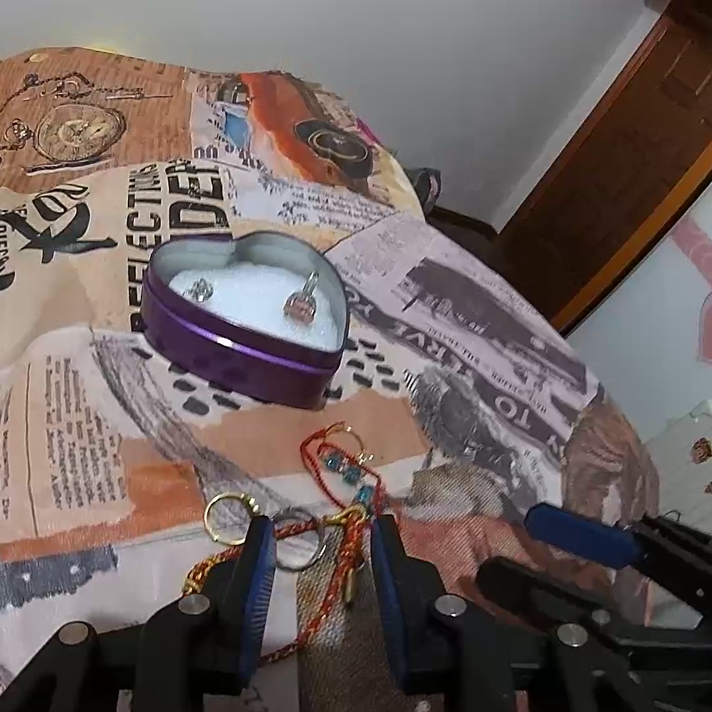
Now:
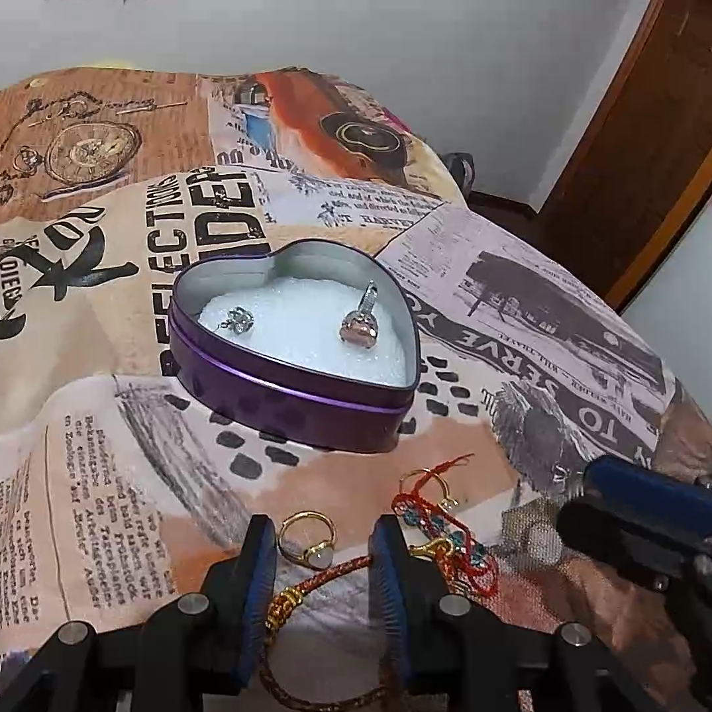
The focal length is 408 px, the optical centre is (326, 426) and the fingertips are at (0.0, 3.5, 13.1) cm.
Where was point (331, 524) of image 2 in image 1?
[264, 456]
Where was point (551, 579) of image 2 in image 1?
[455, 529]
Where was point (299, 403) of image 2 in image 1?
[244, 359]
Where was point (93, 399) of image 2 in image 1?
[71, 346]
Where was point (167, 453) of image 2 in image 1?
[130, 391]
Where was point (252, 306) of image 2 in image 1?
[213, 281]
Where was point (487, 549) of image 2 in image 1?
[398, 499]
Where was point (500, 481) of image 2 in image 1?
[414, 447]
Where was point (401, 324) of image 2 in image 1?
[337, 307]
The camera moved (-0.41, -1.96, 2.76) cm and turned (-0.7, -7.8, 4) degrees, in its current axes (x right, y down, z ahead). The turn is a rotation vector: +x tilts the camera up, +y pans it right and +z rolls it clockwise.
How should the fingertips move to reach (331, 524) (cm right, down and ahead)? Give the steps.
In image 1: (264, 456)
Lens distortion: small
With the camera's turn undone = (264, 456) rotated by (0.7, 7.8, -4) degrees = (322, 453)
Shift in y = 453 - 524 = -71 px
Pixels from centre = 453 - 426 = 27 px
Depth = (focal length * move down - pixels from centre * move ahead) / shift = (408 * (-1.96) - 27 * 2.76) / (-71) = (-799.68 - 74.52) / (-71) = -874.2 / (-71) = 12.3 cm
Right of the camera = (x - centre x) * depth / focal length = (331 - 326) * 12.3 / 408 = 0.2 cm
Down from the camera = (y - centre y) * depth / focal length = (524 - 426) * 12.3 / 408 = 3.0 cm
From the fingertips = (right, down, depth) - fingertips = (0.2, 3.0, 12.3) - (0.0, 3.5, 13.1) = (0.2, -0.5, -0.8) cm
Is that point where the fingertips would close? yes
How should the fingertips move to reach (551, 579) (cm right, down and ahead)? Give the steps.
In image 1: (455, 529)
Lens distortion: too large to triangulate
Estimated depth: about 12.7 cm
Right of the camera: about 8.3 cm
Down from the camera: about 5.7 cm
From the fingertips = (right, down, depth) - fingertips = (8.3, 5.7, 12.7) - (0.0, 3.5, 13.1) = (8.3, 2.2, -0.4) cm
Is that point where the fingertips would close? no
